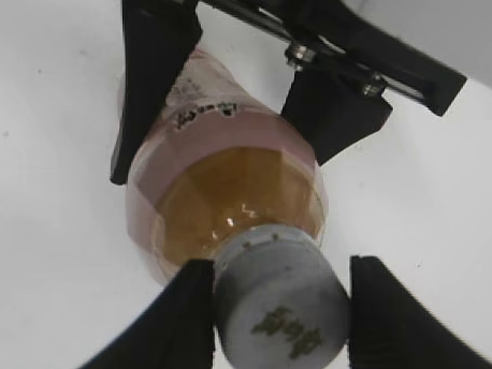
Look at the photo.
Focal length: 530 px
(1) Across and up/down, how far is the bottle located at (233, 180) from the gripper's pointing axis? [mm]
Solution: It's 12 millimetres left and 21 millimetres up.
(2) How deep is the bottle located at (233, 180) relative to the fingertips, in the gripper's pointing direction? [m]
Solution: Approximately 0.021 metres.
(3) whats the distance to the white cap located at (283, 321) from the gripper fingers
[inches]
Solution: 0.6 inches, roughly.
